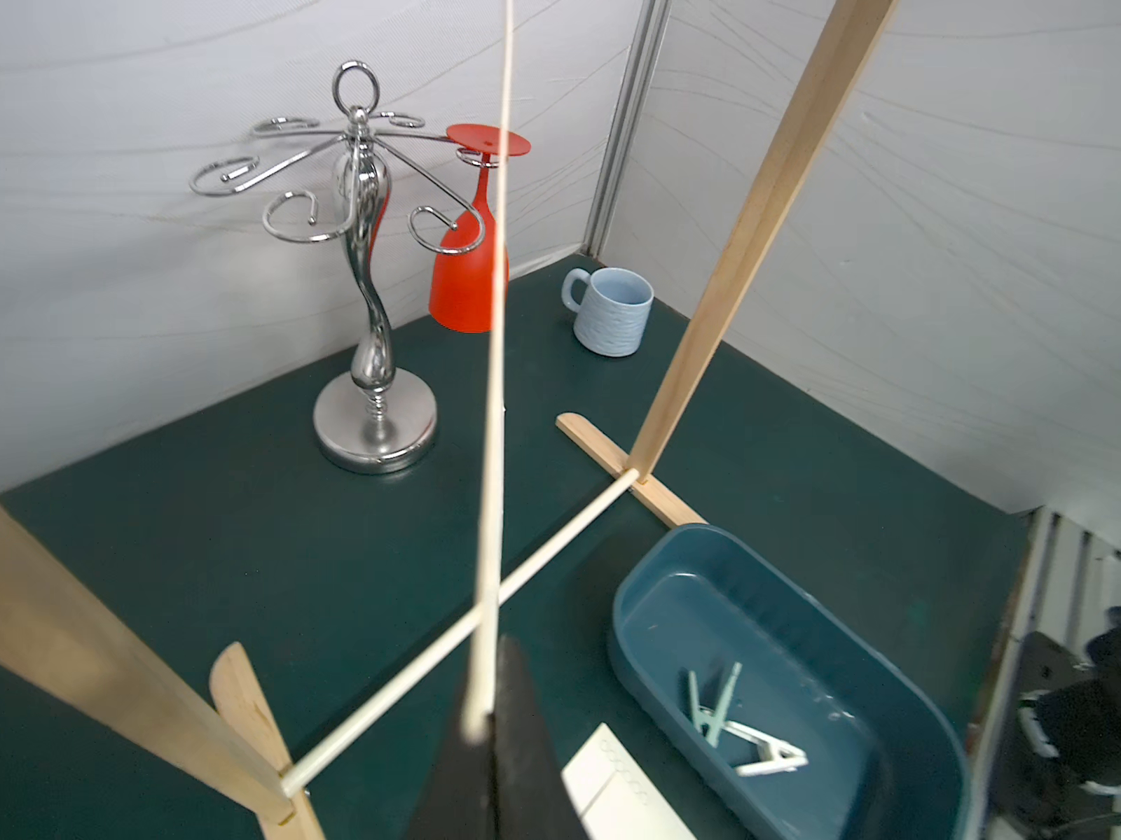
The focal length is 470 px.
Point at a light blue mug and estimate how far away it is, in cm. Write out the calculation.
Location: (612, 310)
Edge pixels: (590, 349), (616, 268)
Apparent span = √((616 − 590)² + (349 − 268)²) = 85 px
Real span ≈ 12.1 cm
Distance from the camera = focal length × real span ÷ apparent span = 470 × 12.1 ÷ 85 = 66.9 cm
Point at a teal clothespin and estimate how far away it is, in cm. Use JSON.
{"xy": [715, 722], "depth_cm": 37.6}
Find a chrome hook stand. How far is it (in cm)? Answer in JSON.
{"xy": [374, 432], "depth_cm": 52.9}
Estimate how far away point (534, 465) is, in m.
0.549
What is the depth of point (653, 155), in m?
0.793
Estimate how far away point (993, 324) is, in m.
0.555
